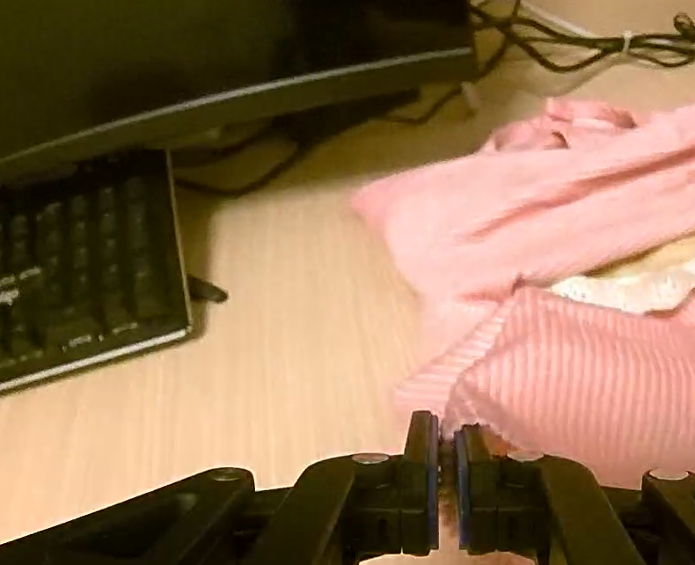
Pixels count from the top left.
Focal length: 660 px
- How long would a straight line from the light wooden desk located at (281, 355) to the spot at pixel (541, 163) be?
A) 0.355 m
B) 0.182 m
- B)
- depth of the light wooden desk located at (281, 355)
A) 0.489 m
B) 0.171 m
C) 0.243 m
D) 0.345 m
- D)
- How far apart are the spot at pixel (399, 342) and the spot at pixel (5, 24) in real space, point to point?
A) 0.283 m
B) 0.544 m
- A)
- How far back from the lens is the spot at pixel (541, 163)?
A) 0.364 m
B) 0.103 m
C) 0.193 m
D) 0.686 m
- A)
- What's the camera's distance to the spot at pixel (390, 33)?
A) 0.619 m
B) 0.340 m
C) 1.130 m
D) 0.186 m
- B)
